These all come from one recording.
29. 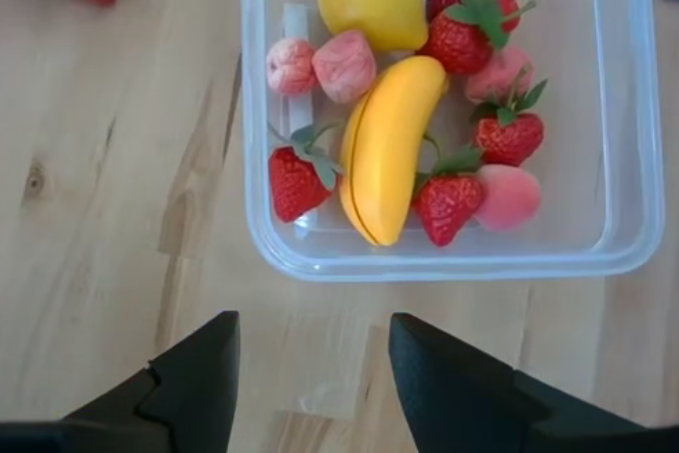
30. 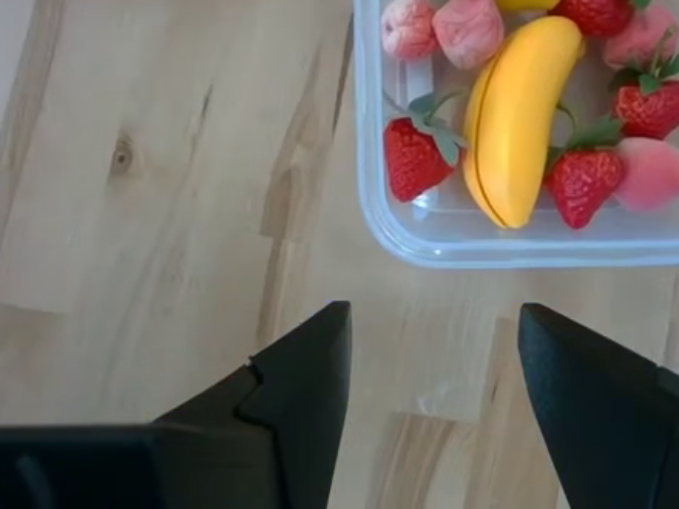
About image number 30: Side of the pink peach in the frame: right.
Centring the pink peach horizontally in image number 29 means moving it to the left.
